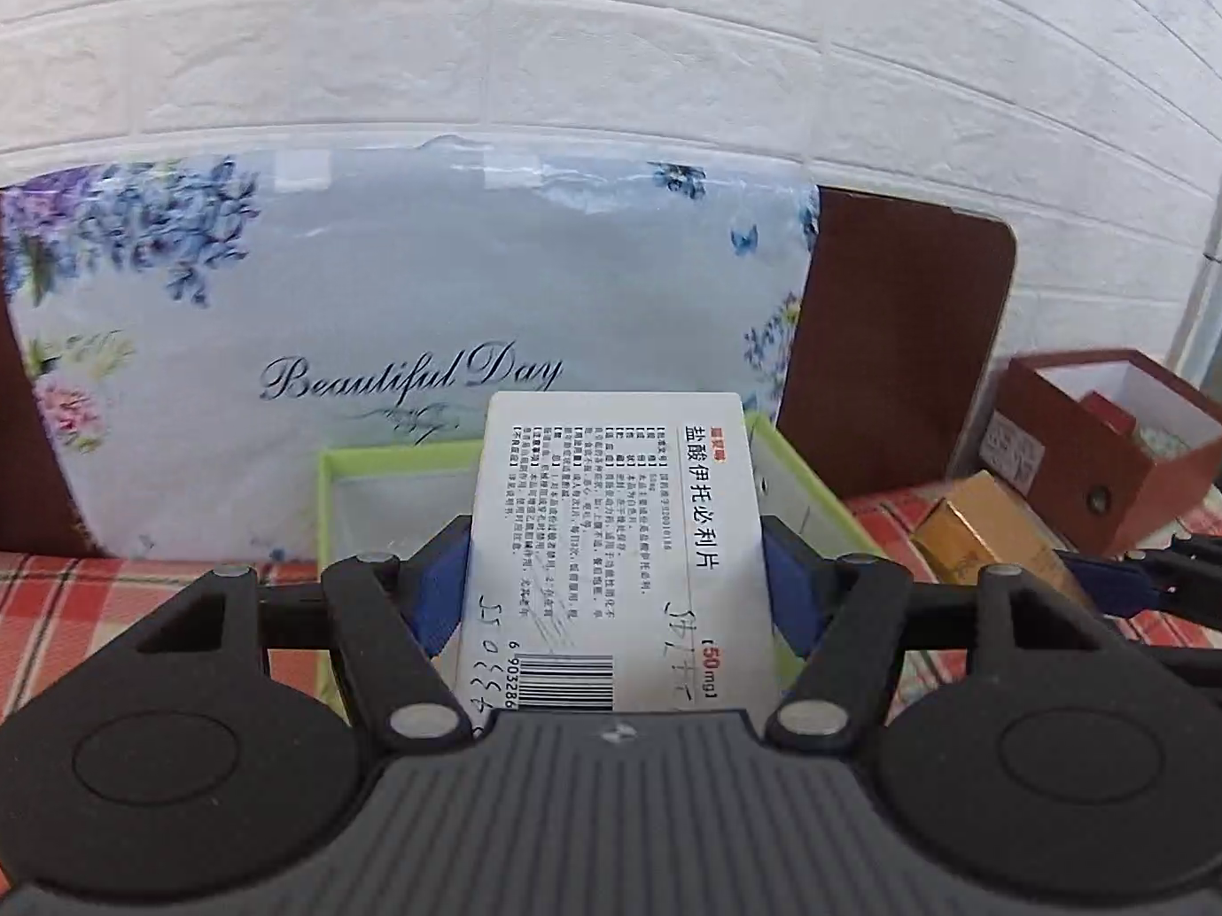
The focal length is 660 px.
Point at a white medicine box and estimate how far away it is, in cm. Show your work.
Pixel: (618, 549)
Endpoints: (470, 552), (763, 553)
Span in pixels = sqrt((763 - 470)^2 + (553 - 552)^2) = 293 px
Actual span ≈ 6.0 cm
Depth = focal length * actual span / span in pixels = 660 * 6.0 / 293 = 13.5 cm
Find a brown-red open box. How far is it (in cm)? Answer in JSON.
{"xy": [1114, 443], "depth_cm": 41.5}
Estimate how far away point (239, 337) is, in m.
0.311
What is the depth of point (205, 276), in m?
0.290
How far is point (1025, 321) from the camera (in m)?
0.529
